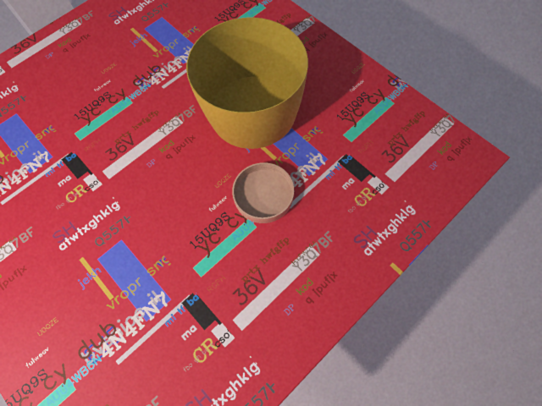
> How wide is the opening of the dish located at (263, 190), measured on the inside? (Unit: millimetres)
approx. 107 mm
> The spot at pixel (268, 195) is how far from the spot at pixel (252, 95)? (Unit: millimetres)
approx. 234 mm
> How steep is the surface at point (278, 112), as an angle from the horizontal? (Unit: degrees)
approx. 87°
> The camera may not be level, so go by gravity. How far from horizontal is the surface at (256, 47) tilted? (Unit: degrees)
approx. 83°
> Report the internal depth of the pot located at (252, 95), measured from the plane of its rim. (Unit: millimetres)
approx. 138 mm
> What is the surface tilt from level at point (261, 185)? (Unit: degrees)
approx. 0°
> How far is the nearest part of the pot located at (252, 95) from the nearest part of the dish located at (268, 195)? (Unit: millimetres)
approx. 42 mm
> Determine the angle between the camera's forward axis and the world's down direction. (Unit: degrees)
approx. 23°
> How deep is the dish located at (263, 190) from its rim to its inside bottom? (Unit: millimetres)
approx. 22 mm
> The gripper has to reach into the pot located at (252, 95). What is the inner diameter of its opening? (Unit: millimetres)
approx. 207 mm
